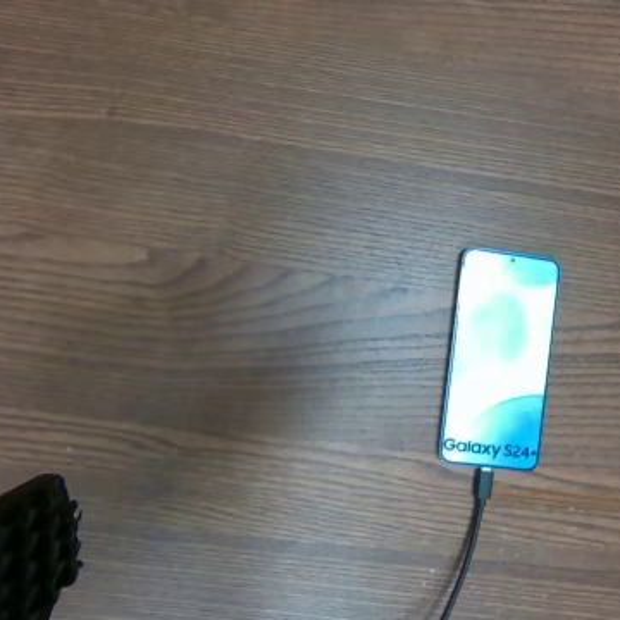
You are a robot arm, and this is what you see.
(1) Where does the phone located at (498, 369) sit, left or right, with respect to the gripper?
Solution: right
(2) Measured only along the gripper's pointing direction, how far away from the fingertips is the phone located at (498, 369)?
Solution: approx. 279 mm
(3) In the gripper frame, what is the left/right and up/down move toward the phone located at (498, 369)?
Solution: 113 mm to the right and 147 mm down
